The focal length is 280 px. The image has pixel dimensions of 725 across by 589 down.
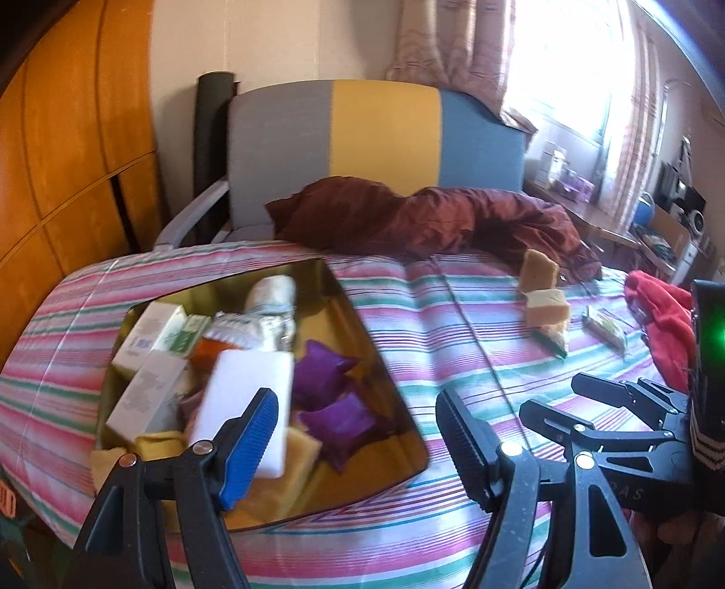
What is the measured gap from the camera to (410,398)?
0.863 ft

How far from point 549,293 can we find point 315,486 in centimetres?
37.4

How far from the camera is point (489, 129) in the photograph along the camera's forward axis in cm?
77.2

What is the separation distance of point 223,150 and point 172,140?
394 millimetres

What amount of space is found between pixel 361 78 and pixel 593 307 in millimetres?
1131

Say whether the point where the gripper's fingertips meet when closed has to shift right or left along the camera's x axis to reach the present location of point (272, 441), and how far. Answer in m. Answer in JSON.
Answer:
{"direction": "left", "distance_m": 0.048}

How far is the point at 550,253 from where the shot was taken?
439 mm

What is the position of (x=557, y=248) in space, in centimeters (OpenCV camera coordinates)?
(39.9, -13.3, 44.0)

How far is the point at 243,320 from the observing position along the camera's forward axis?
0.791ft

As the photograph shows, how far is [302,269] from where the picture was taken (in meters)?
0.344

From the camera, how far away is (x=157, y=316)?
25.7 centimetres

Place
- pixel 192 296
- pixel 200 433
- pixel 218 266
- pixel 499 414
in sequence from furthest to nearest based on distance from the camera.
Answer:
pixel 218 266, pixel 192 296, pixel 499 414, pixel 200 433

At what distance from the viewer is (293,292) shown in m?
0.321

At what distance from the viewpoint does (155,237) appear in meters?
1.004

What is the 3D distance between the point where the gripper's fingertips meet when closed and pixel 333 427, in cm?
9.0

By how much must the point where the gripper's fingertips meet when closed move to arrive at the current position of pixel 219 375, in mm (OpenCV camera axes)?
(-98, 9, 48)

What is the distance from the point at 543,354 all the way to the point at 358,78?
116.4 centimetres

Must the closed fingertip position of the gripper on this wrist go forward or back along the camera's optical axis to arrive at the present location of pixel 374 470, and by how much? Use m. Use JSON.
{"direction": "forward", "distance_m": 0.077}

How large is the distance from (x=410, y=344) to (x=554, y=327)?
0.705 ft

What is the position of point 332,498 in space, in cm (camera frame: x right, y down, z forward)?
(-2.0, 14.8, 18.9)

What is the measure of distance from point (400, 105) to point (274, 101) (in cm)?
43.1

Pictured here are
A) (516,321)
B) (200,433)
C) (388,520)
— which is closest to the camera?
(200,433)

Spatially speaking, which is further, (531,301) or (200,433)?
(531,301)

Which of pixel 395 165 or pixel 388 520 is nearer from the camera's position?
pixel 388 520

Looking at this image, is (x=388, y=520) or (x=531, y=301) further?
(x=531, y=301)

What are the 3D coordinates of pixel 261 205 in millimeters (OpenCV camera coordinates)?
(-343, -392, 905)

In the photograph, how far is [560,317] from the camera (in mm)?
304
